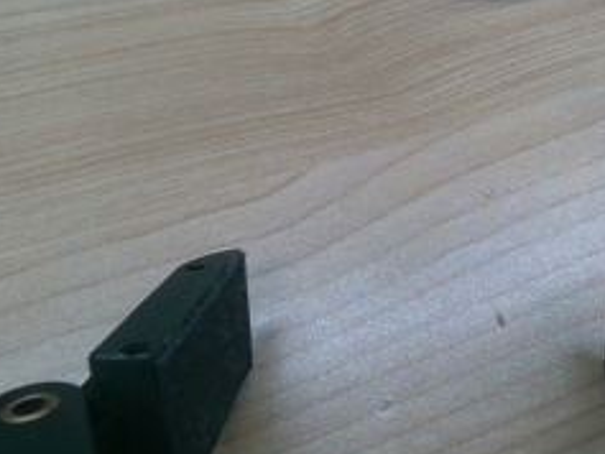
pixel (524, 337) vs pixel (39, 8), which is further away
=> Pixel (39, 8).
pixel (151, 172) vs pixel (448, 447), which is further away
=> Pixel (151, 172).
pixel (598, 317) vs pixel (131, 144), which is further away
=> Pixel (131, 144).
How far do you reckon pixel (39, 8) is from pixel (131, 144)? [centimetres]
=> Roughly 6.2 centimeters.
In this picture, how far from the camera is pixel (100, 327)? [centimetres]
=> Roughly 11.6 centimeters.
